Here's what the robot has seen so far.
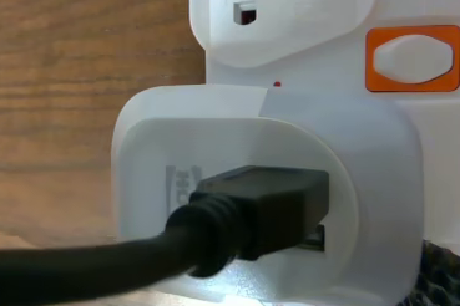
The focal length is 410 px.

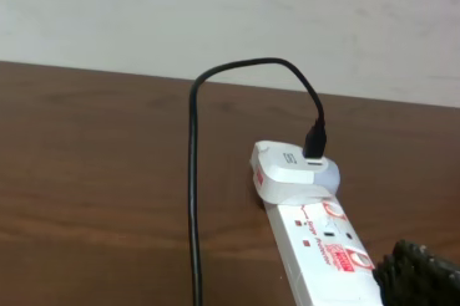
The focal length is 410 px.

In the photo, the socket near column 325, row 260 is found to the right of the gripper.
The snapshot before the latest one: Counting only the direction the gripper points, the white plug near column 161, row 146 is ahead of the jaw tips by 0.01 metres.
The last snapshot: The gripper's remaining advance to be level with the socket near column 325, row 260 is 0.16 metres.
